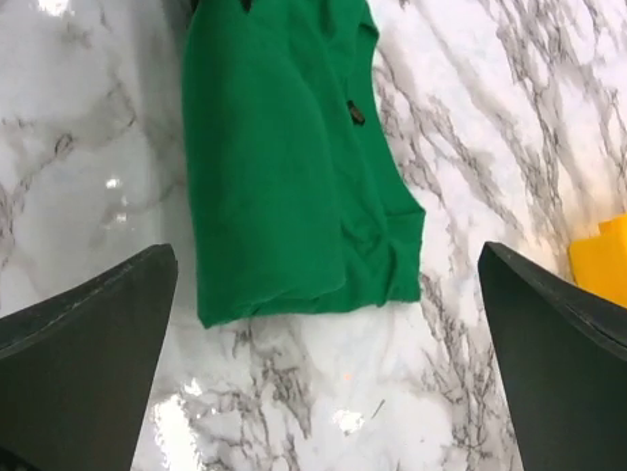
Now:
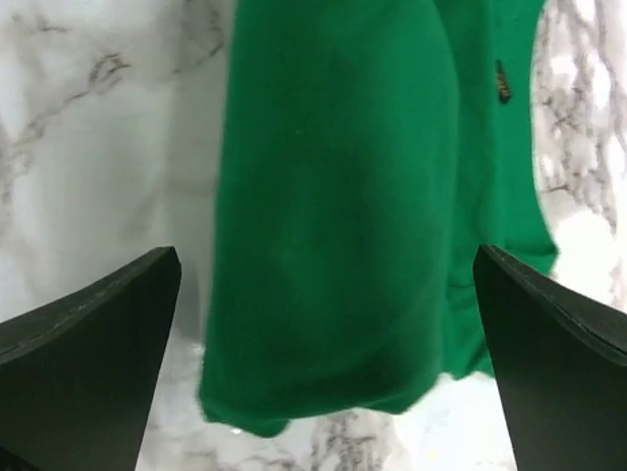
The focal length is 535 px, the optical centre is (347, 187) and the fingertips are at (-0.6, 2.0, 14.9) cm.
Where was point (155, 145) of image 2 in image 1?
[103, 185]
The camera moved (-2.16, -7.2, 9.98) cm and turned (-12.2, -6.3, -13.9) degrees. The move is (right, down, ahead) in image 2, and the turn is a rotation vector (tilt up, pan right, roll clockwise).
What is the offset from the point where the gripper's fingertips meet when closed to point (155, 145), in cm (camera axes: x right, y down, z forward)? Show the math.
In image 1: (103, 185)
Lens distortion: small
Corrected for the turn = (103, 185) rotated by (12.2, 6.3, 13.9) degrees = (185, 21)
Disparity in y = 21 − 145 = -124 px
Pixels from centre = 21 − 187 = -166 px
Depth = (focal length × move down − pixels from centre × move ahead) / disparity = (535 × (-7.2) − (-166) × 9.98) / (-124) = (-3852 − (-1656.68)) / (-124) = -2195.32 / (-124) = 17.7 cm
Right of the camera = (x − centre x) × depth / focal length = (155 − 347) × 17.7 / 535 = -6.4 cm
Down from the camera = (y − centre y) × depth / focal length = (145 − 187) × 17.7 / 535 = -1.4 cm
Offset = (right, down, depth) − fingertips = (-6.4, -1.4, 17.7) − (-0.6, 2.0, 14.9) = (-5.8, -3.4, 2.8) cm
Between the fingers? no
